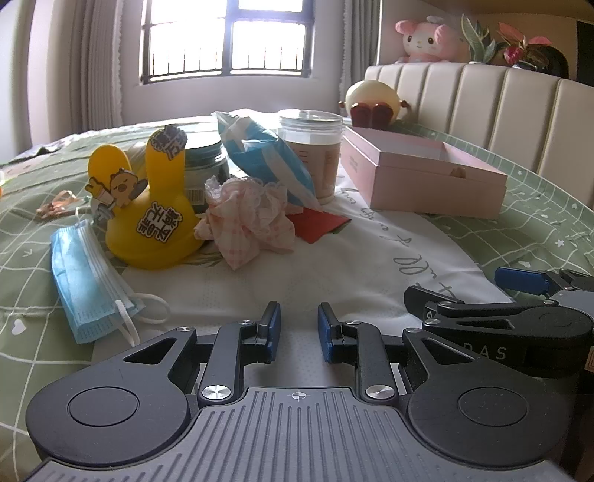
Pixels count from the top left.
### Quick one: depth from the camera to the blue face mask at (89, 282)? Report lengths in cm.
14.2 cm

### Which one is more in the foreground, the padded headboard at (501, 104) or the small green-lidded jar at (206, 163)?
the small green-lidded jar

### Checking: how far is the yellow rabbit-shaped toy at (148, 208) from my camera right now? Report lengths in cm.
17.3 cm

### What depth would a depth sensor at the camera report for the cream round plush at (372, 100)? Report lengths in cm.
90.3 cm

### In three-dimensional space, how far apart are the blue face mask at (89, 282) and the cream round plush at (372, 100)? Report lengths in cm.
103.3 cm

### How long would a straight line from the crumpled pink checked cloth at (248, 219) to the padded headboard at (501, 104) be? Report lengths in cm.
78.5 cm

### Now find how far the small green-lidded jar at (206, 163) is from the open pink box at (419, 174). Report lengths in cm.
22.3 cm

